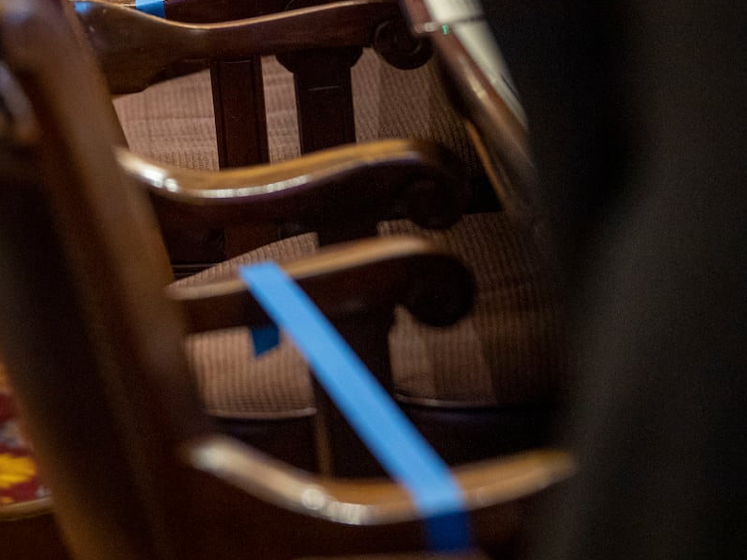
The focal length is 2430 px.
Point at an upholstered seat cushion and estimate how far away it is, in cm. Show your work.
Position in the image: (419, 352)
Opposite edges: (195, 369), (557, 312)
Size in pixels = √((557 - 195)² + (369 - 312)²) = 366 px
Real size ≈ 43.6 cm
Depth = focal length × real size / size in pixels = 2430 × 43.6 / 366 = 289.5 cm
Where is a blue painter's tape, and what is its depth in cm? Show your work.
Position in the image: (367, 406)
Opposite edges: (257, 265), (469, 545)
Size in pixels = √((469 - 257)² + (545 - 265)²) = 351 px
Real size ≈ 34.7 cm
Depth = focal length × real size / size in pixels = 2430 × 34.7 / 351 = 240.2 cm
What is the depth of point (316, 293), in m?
2.65
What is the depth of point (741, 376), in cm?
213.7
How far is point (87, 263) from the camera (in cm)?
228.9
